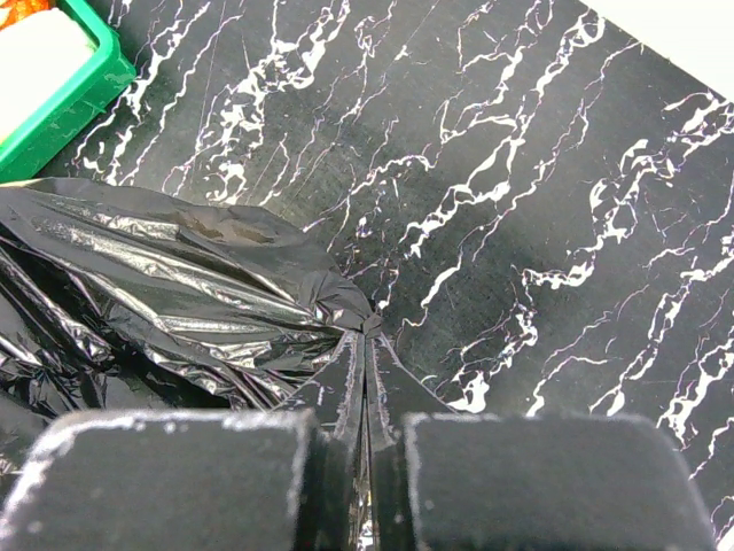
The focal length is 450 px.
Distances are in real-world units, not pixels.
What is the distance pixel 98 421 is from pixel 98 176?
0.50 metres

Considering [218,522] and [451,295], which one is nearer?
[218,522]

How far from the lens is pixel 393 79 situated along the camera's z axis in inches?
16.78

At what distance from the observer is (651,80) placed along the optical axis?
1.335 feet

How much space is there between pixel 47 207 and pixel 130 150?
0.33 m

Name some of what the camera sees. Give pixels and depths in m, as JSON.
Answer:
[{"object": "bag", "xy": [172, 276], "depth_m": 0.159}]

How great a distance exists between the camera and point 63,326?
159 mm

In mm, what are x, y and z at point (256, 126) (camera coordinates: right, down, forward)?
(-113, -150, 438)

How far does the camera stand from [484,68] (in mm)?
419

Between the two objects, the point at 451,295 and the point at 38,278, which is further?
the point at 451,295

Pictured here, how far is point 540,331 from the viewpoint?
1.378 feet

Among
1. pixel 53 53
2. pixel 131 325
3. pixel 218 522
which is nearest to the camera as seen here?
pixel 218 522

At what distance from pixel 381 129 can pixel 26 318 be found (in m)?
0.34

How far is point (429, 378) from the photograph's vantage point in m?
0.43

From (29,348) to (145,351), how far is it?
44mm

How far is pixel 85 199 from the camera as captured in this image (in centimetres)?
17.4

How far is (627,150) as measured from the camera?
410 millimetres

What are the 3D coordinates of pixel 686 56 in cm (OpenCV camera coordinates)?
(28.6, -20.3, 40.4)
